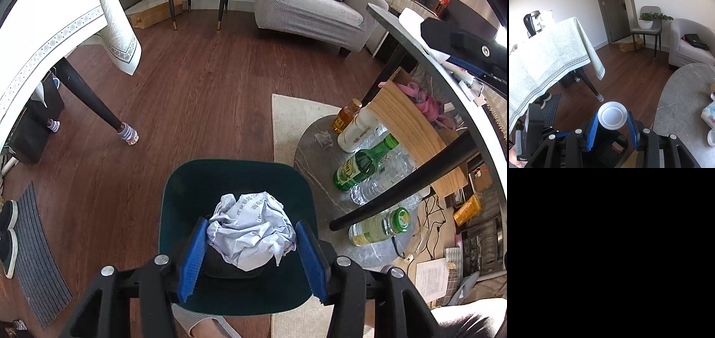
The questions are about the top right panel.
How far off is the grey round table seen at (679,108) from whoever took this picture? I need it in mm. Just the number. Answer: 121
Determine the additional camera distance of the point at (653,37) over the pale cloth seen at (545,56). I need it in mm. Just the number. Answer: 1029
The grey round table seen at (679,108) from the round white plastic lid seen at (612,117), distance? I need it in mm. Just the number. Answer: 117
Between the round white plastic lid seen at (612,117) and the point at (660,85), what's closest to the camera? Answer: round white plastic lid seen at (612,117)
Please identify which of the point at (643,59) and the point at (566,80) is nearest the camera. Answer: point at (566,80)
